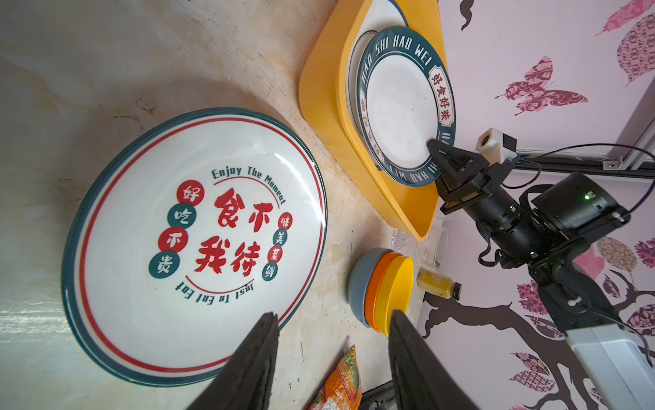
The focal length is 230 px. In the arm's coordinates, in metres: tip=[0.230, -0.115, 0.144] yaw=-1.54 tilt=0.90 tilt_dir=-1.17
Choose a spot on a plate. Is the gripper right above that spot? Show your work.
Plate: at (196, 242)
Where the gripper would land: (200, 248)
Gap right in the picture ≈ -0.003 m
Gap up in the picture ≈ 0.005 m
Picture right, in the arm's axes = (cos(yaw), sin(yaw)) = (cos(-1.54), sin(-1.54)) = (0.031, -1.000)
Picture up, in the arm's axes = (-sin(yaw), cos(yaw)) = (1.000, 0.031)
Move = gap right × picture right + gap up × picture up = -0.003 × (0.031, -1.000) + 0.005 × (1.000, 0.031) = (0.005, 0.003) m
New position = tip + move = (0.230, -0.115) + (0.005, 0.003) = (0.235, -0.112) m
Distance to move = √(0.005² + 0.003²) = 0.006 m
Lined up (within 0.02 m)? 0.006 < 0.02, so yes
